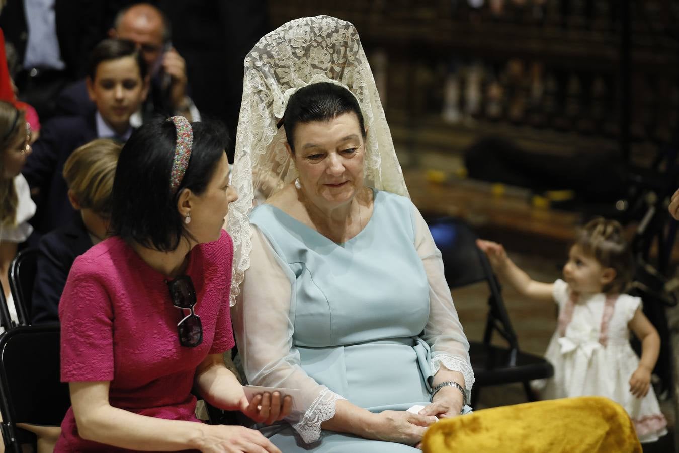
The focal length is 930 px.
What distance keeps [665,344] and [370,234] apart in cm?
185

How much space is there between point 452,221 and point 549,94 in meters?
4.92

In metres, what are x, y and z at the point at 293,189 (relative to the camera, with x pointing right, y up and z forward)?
(-0.15, 0.12, 2.96)

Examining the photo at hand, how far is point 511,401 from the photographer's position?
4512 millimetres

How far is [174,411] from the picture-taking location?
2439mm

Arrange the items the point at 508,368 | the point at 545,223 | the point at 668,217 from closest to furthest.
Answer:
the point at 508,368, the point at 668,217, the point at 545,223

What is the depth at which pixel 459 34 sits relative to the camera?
9102mm

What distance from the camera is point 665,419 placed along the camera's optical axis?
3.82 meters

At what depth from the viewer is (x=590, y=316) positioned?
379cm

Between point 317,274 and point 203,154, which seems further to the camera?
point 317,274

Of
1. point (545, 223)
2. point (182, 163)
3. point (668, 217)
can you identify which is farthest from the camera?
point (545, 223)

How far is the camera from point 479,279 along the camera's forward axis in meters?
3.99

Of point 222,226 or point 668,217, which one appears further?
point 668,217

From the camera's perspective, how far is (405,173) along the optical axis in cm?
918

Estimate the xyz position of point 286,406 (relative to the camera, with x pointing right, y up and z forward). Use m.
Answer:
(-0.13, -0.45, 2.31)

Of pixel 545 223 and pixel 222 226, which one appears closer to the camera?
pixel 222 226

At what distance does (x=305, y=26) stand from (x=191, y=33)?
2790 mm

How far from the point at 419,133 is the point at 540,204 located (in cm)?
202

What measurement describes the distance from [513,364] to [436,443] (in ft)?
5.07

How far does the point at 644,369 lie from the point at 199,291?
79.1 inches

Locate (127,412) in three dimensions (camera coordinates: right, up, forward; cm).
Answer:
(-52, -46, 228)

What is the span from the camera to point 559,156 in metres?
7.80

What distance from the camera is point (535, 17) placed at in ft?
28.3
